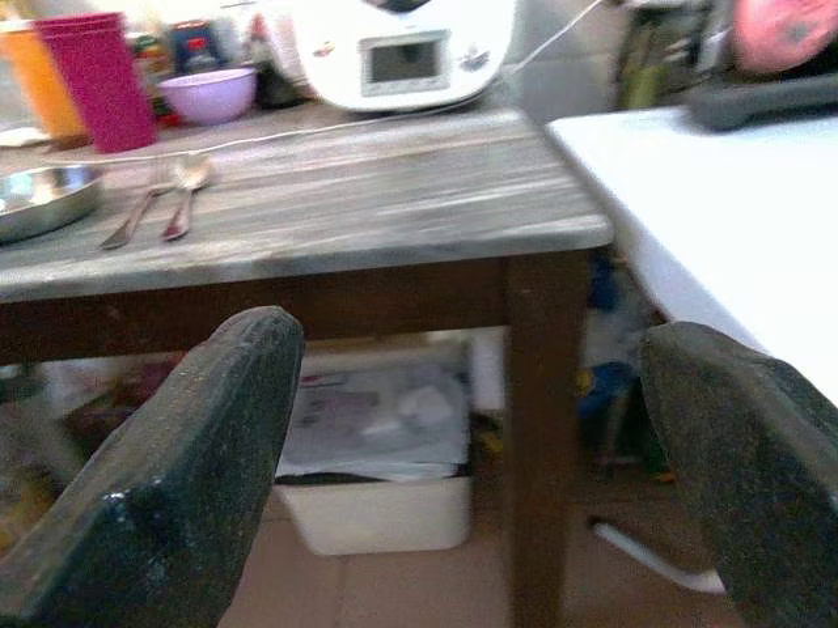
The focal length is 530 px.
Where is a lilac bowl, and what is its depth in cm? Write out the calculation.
Pixel: (216, 97)
Edges: (171, 104), (254, 91)
Apparent size = sqrt((254 - 171)**2 + (104 - 91)**2) = 84 px
Actual size ~ 12.6 cm
Distance = focal length * actual size / apparent size = 530 * 12.6 / 84 = 79.5 cm
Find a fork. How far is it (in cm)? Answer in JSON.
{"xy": [161, 183], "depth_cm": 55.5}
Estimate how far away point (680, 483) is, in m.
0.088
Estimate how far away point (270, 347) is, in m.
0.084
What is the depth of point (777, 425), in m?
0.064
